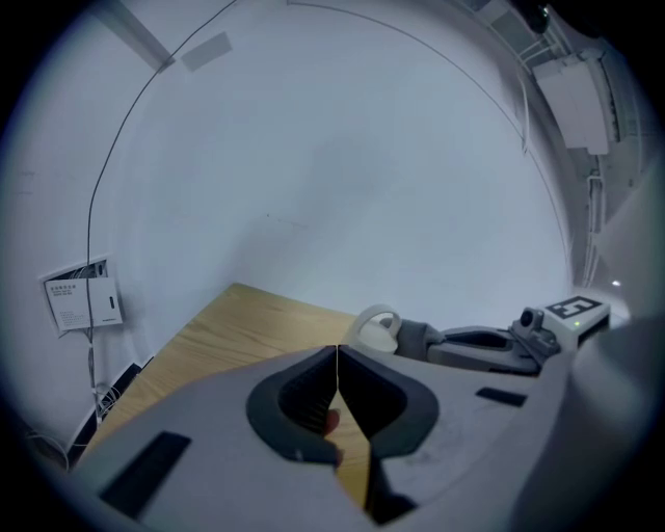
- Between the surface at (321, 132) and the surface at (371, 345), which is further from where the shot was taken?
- The surface at (321, 132)
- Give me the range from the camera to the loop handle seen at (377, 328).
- 16.2 centimetres
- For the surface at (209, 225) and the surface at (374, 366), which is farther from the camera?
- The surface at (209, 225)
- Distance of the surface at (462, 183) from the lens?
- 48.9 centimetres
